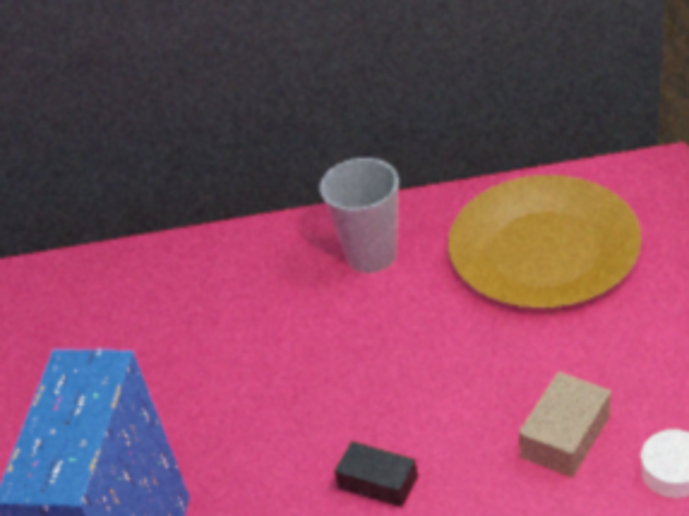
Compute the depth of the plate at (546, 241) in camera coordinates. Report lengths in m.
Approx. 1.34 metres
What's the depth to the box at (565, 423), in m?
Approx. 1.12 metres
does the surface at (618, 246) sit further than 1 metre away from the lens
Yes
